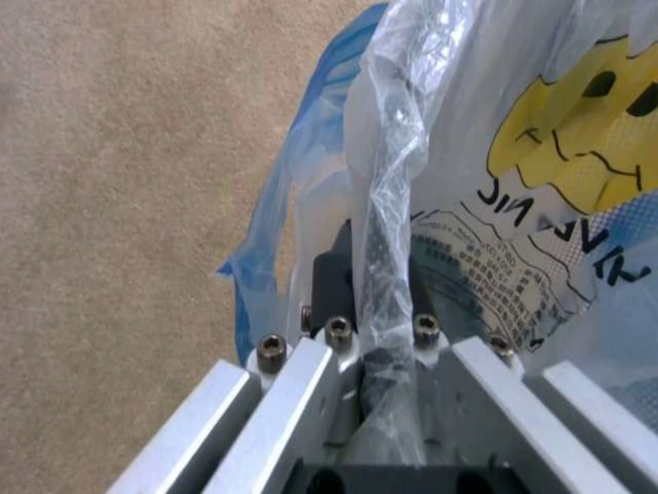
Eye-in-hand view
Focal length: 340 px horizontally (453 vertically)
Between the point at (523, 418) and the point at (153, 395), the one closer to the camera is the point at (523, 418).
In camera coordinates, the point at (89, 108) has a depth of 44.6 cm.
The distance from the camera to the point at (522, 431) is 6.8 cm.
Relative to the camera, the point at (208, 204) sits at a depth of 46.6 cm.
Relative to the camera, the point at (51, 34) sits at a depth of 46.1 cm.
